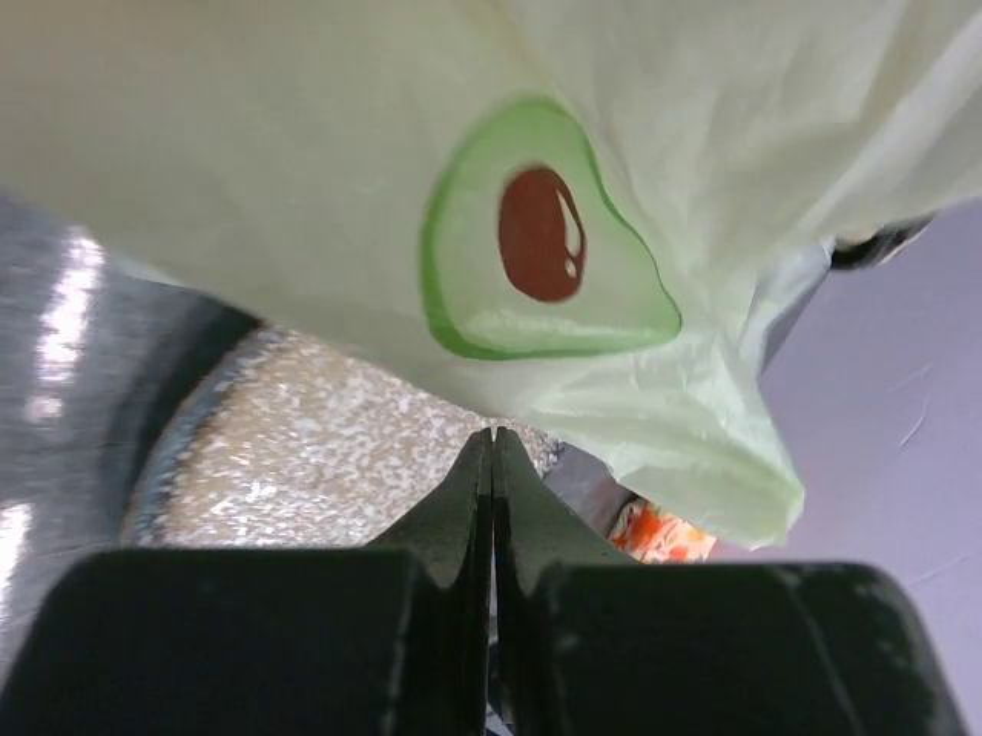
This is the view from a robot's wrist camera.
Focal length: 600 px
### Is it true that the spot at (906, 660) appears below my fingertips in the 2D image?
yes

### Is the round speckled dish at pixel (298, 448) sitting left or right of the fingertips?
left

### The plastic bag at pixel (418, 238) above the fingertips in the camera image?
yes

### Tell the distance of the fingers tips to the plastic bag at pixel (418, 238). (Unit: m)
0.087

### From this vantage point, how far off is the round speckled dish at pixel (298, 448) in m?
0.272

